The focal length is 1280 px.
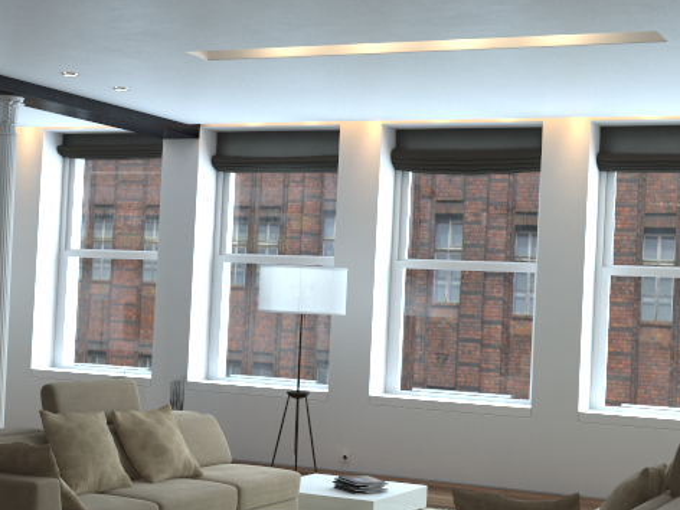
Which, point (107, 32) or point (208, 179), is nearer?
point (107, 32)

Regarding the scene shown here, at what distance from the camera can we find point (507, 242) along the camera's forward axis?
10789 millimetres

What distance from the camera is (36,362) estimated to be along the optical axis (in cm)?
1259

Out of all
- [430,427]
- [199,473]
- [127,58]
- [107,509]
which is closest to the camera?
[107,509]

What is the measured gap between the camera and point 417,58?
26.0 ft

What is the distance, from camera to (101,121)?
10962 mm

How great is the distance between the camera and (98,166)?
12736 mm

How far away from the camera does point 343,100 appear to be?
9749 millimetres

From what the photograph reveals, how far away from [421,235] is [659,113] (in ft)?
8.19

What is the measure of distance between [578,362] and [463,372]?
46.0 inches

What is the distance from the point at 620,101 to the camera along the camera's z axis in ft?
29.9

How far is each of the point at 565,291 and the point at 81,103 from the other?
4.13 metres

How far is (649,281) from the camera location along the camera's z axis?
10197mm

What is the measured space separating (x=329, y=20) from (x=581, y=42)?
1.46 metres

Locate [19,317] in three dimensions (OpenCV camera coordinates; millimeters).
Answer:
(-3115, 612, 12606)

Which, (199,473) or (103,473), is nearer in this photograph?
(103,473)

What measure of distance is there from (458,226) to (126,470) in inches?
179

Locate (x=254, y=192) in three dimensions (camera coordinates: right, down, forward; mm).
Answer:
(-792, -581, 11929)

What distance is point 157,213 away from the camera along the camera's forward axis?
1239 centimetres

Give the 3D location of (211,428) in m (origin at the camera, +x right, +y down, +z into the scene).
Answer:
(-0.83, 1.12, 8.29)

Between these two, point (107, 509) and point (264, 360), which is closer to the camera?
point (107, 509)

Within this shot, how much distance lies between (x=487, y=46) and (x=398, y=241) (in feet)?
12.7

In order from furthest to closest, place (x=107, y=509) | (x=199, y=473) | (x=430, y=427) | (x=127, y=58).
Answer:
(x=430, y=427), (x=127, y=58), (x=199, y=473), (x=107, y=509)
